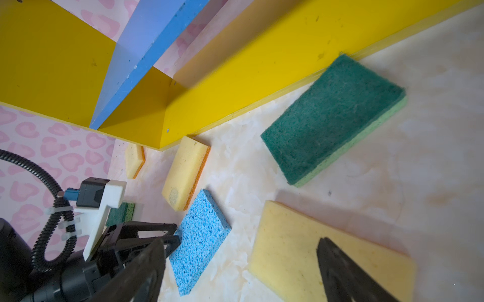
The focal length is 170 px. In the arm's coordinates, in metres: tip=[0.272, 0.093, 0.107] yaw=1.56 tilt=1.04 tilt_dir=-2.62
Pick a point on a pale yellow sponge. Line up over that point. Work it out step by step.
Pale yellow sponge: pixel (283, 262)
Where the gripper would land: (296, 238)
Gap right in the picture ≈ -0.015 m
Gap up in the picture ≈ -0.019 m
Picture right, in the arm's axes = (cos(yaw), sin(yaw)) = (cos(1.56), sin(1.56)) = (0.011, 1.000)
Picture up, in the arm's axes = (-sin(yaw), cos(yaw)) = (-1.000, 0.011)
Move = gap right × picture right + gap up × picture up = -0.015 × (0.011, 1.000) + (-0.019) × (-1.000, 0.011) = (0.019, -0.015) m
New position = tip + move = (0.272, 0.093) + (0.019, -0.015) = (0.291, 0.078) m
Length of the move = √(0.019² + (-0.015)²) = 0.024 m
Already lined up (within 0.02 m)? 0.024 ≥ 0.02, so no
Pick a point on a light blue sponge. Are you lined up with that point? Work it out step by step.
Light blue sponge: pixel (204, 230)
Where the gripper would land: (296, 238)
Gap right in the picture ≈ -0.136 m
Gap up in the picture ≈ 0.004 m
Picture right, in the arm's axes = (cos(yaw), sin(yaw)) = (cos(1.56), sin(1.56)) = (0.011, 1.000)
Picture up, in the arm's axes = (-sin(yaw), cos(yaw)) = (-1.000, 0.011)
Move = gap right × picture right + gap up × picture up = -0.136 × (0.011, 1.000) + 0.004 × (-1.000, 0.011) = (-0.005, -0.136) m
New position = tip + move = (0.272, 0.093) + (-0.005, -0.136) = (0.267, -0.043) m
Length of the move = √((-0.005)² + (-0.136)²) = 0.136 m
Lined up (within 0.02 m)? 0.136 ≥ 0.02, so no
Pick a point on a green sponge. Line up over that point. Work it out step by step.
Green sponge: pixel (350, 100)
Where the gripper would land: (296, 238)
Gap right in the picture ≈ 0.064 m
Gap up in the picture ≈ 0.108 m
Picture right, in the arm's axes = (cos(yaw), sin(yaw)) = (cos(1.56), sin(1.56)) = (0.011, 1.000)
Picture up, in the arm's axes = (-sin(yaw), cos(yaw)) = (-1.000, 0.011)
Move = gap right × picture right + gap up × picture up = 0.064 × (0.011, 1.000) + 0.108 × (-1.000, 0.011) = (-0.107, 0.065) m
New position = tip + move = (0.272, 0.093) + (-0.107, 0.065) = (0.165, 0.158) m
Length of the move = √((-0.107)² + 0.065²) = 0.125 m
Already lined up (within 0.02 m)? 0.125 ≥ 0.02, so no
